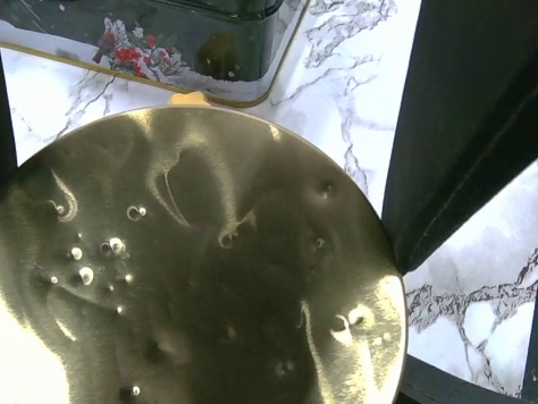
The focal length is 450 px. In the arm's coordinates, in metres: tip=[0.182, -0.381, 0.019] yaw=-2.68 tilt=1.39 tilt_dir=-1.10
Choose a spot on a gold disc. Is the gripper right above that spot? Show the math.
Gold disc: pixel (173, 325)
Where the gripper would land: (194, 317)
Error right in the image ≈ 0.001 m
Error up in the image ≈ -0.030 m
Image right, in the arm's axes = (cos(yaw), sin(yaw)) = (cos(-2.68), sin(-2.68)) = (-0.895, -0.445)
Image up, in the arm's axes = (-sin(yaw), cos(yaw)) = (0.445, -0.895)
Move = error right × image right + error up × image up = 0.001 × (-0.895, -0.445) + (-0.030) × (0.445, -0.895) = (-0.014, 0.026) m
Target = tip + move = (0.182, -0.381) + (-0.014, 0.026) = (0.168, -0.355) m
Distance to move = √((-0.014)² + 0.026²) = 0.030 m
Lined up (within 0.02 m)? 0.030 ≥ 0.02, so no
